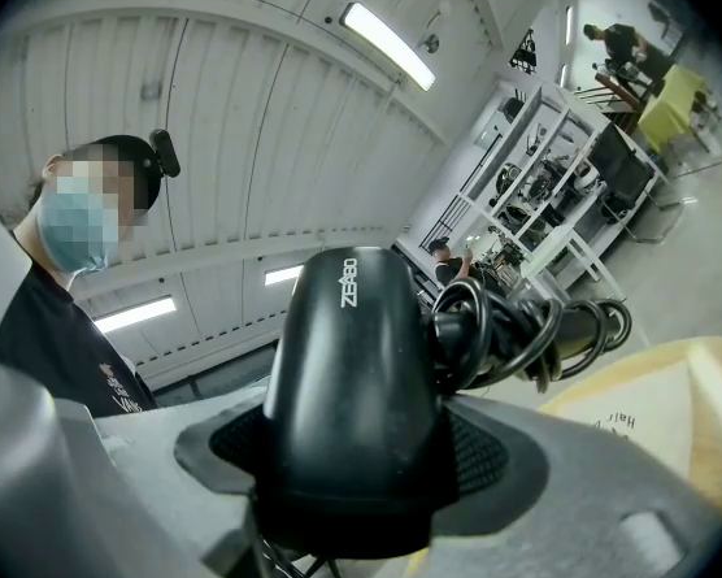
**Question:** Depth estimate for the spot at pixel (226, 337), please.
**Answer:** 3.049m from the camera.

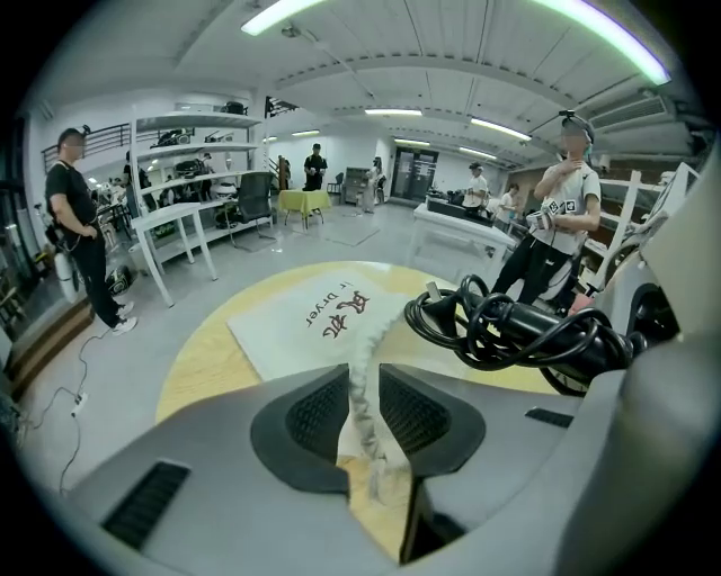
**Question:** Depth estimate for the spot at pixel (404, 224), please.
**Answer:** 4.291m from the camera.

